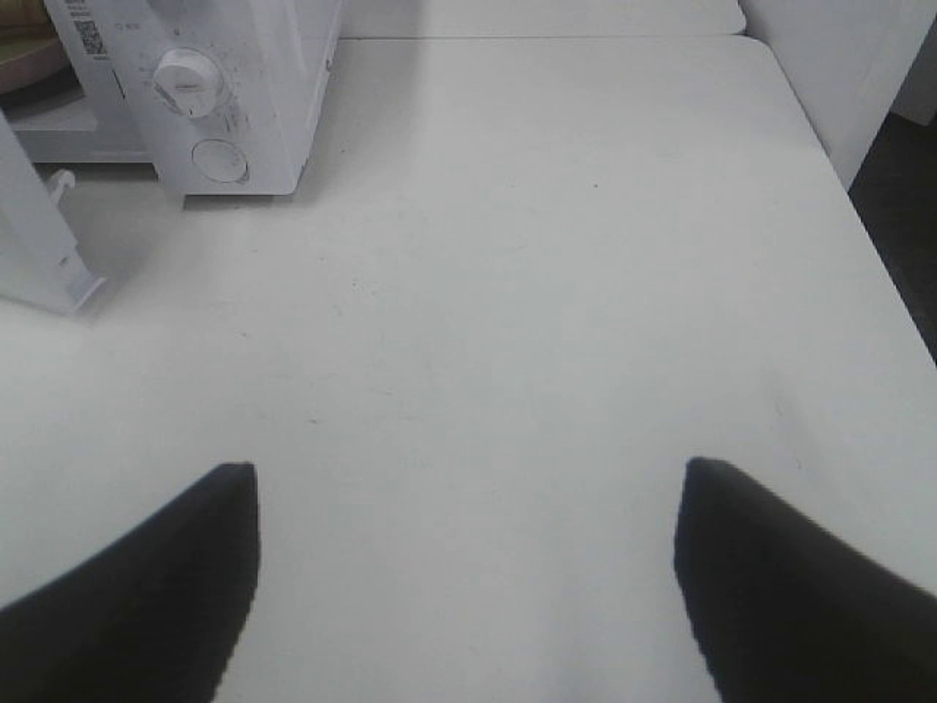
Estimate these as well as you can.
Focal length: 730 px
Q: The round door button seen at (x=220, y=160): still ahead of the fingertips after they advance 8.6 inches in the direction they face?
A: yes
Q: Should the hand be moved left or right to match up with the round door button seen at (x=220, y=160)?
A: left
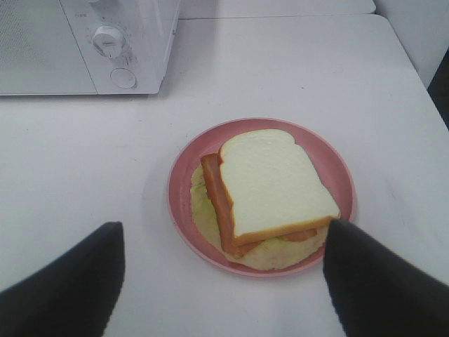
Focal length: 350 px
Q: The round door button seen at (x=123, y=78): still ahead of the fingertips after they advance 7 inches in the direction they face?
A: yes
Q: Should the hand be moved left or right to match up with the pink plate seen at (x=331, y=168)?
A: right
